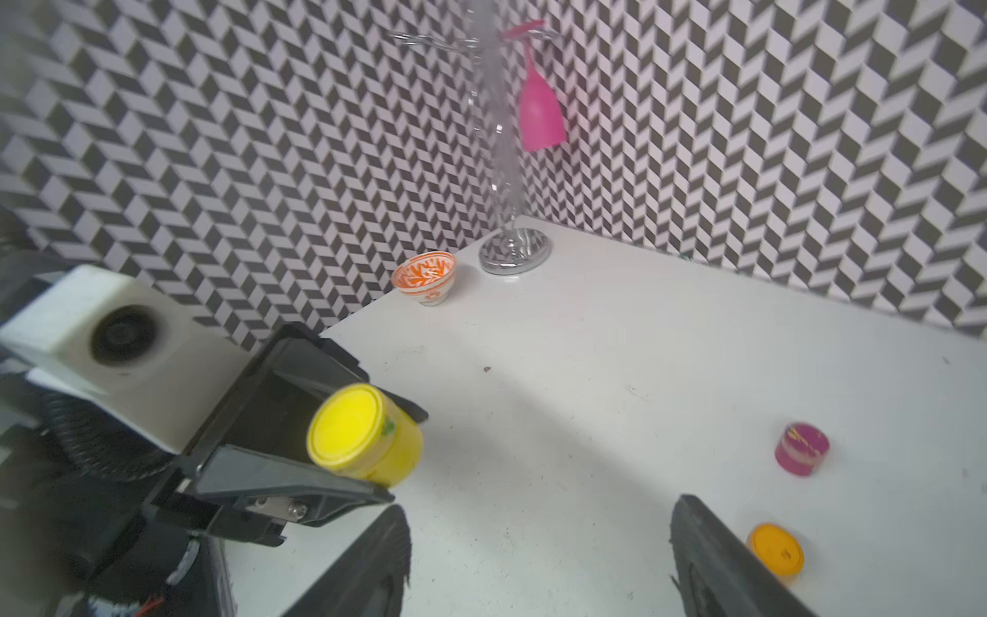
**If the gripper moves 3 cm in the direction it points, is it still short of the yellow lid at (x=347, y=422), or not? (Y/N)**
Y

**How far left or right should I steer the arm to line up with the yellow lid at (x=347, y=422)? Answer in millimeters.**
Roughly 69 mm left.

